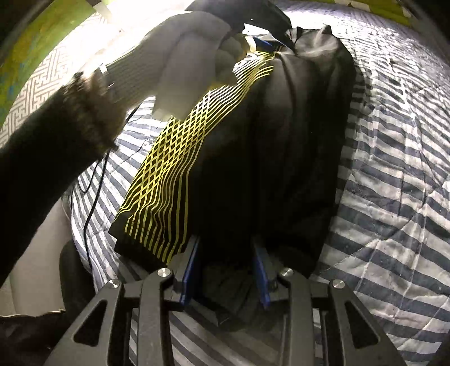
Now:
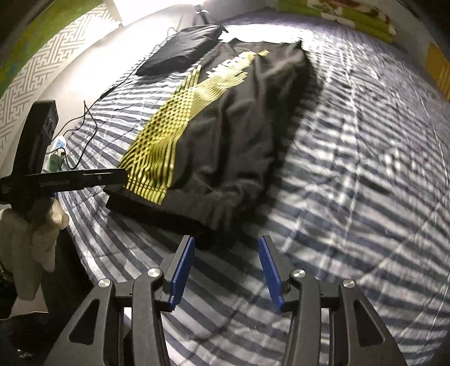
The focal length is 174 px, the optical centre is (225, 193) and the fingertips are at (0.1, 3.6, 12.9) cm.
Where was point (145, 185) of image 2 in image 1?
[153, 235]
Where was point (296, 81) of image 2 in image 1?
[342, 76]
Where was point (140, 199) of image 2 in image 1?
[148, 252]
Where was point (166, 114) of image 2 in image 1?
[177, 129]
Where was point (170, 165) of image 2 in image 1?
[184, 207]
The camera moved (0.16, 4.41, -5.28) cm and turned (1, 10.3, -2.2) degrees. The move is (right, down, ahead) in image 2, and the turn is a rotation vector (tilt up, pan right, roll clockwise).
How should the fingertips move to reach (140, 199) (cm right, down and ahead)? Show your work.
In image 1: (148, 252)
Lens distortion: too large to triangulate
Depth by eye ≈ 16.3 cm
Right of the camera ≈ -8.7 cm
Down from the camera ≈ 0.7 cm
Offset = (right, down, depth) - fingertips = (-8.7, 0.7, 16.3) - (0.1, 3.6, 12.9) = (-8.8, -2.9, 3.4) cm
Between the fingers? no
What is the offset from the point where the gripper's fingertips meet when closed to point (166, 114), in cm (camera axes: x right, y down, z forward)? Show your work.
In image 1: (177, 129)
Lens distortion: too large to triangulate
Depth by eye ≈ 22.4 cm
Right of the camera ≈ -8.5 cm
Down from the camera ≈ -11.4 cm
Offset = (right, down, depth) - fingertips = (-8.5, -11.4, 22.4) - (0.1, 3.6, 12.9) = (-8.6, -15.0, 9.5) cm
Between the fingers? no
